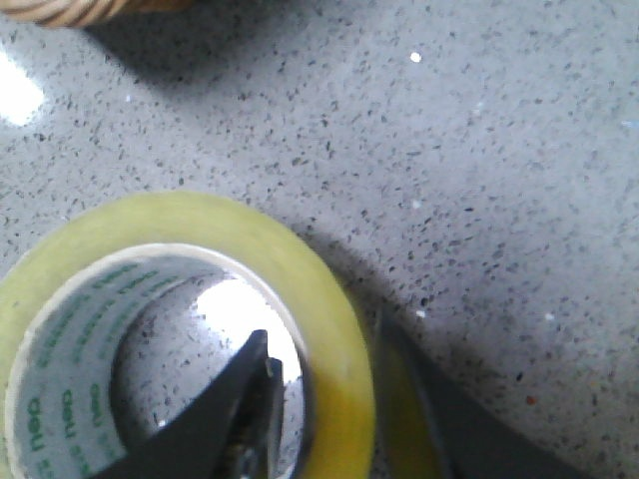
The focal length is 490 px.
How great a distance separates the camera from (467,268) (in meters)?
0.17

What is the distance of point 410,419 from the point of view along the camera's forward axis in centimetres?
8.2

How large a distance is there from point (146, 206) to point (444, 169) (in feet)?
0.34

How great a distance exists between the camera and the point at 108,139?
19.2 centimetres

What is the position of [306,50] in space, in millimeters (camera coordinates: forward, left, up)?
(188, 4, 68)

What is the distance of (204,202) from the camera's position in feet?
0.43

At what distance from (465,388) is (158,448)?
0.12m

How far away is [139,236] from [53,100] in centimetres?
10.3

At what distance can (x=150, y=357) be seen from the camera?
17.6 centimetres

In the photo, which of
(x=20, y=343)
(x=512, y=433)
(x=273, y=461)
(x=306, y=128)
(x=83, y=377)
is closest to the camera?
(x=512, y=433)

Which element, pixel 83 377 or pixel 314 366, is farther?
pixel 83 377

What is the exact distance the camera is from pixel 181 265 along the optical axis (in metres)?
0.15

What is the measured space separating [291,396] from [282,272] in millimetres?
65

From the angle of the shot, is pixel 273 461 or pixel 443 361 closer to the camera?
pixel 273 461

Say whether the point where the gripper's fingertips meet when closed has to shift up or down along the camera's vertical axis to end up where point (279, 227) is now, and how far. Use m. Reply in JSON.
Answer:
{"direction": "up", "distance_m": 0.032}

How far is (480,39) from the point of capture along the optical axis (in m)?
0.18

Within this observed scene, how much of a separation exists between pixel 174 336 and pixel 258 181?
0.209ft

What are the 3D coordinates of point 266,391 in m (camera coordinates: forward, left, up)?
(0.098, 0.010, -0.032)

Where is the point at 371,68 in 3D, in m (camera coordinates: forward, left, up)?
(0.184, -0.021, 0.060)

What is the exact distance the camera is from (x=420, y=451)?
0.07 meters

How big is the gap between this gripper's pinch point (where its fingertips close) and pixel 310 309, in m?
0.01

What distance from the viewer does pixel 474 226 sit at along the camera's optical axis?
0.17 meters

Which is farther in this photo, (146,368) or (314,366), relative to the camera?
(146,368)

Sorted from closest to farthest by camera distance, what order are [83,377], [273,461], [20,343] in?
[273,461], [20,343], [83,377]

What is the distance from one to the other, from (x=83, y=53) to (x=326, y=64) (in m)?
0.10

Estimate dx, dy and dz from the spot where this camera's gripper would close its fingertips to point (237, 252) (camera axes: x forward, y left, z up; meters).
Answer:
(0.009, 0.023, 0.026)

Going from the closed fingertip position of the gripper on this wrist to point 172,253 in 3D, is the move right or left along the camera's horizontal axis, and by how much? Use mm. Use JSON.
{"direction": "left", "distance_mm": 41}
